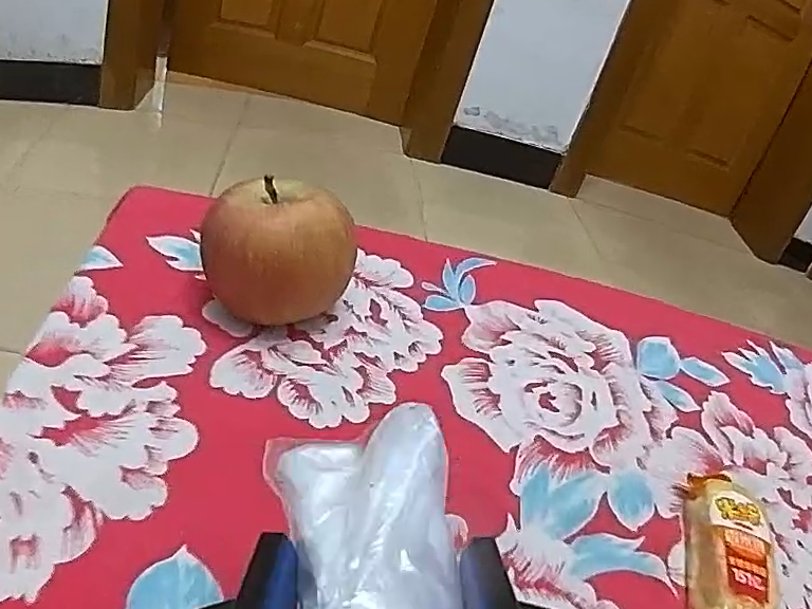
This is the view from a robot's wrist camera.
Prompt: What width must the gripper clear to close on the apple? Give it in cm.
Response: 6.6

